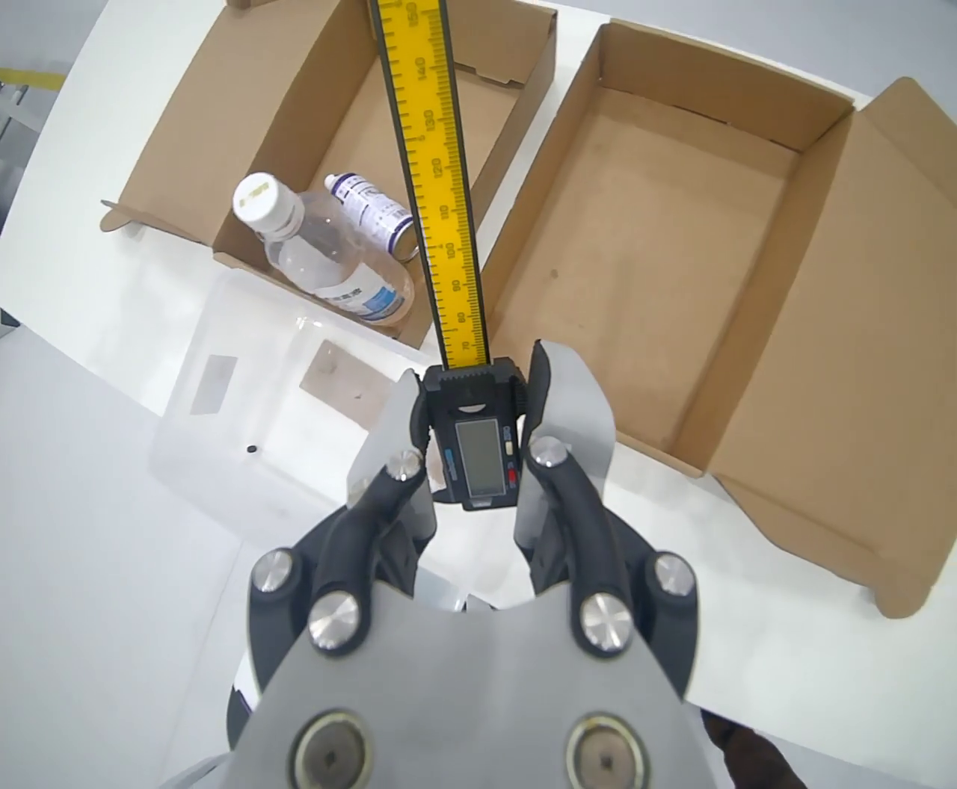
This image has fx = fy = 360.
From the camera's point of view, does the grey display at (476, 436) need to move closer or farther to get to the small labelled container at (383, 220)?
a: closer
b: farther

b

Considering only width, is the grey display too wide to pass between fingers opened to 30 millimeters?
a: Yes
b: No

b

